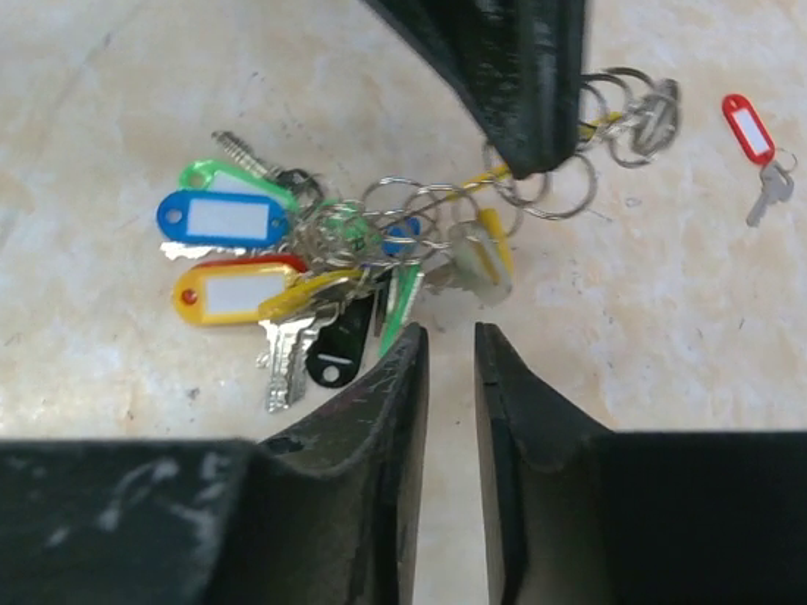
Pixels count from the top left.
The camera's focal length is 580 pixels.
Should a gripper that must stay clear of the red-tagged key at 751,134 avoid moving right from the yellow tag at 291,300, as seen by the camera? yes
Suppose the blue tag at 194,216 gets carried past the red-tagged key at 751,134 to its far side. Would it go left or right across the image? right
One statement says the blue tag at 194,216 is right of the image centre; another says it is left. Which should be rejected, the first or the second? the first
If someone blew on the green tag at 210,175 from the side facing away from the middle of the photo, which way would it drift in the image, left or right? right
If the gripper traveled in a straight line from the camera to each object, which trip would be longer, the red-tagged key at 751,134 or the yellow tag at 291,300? the red-tagged key
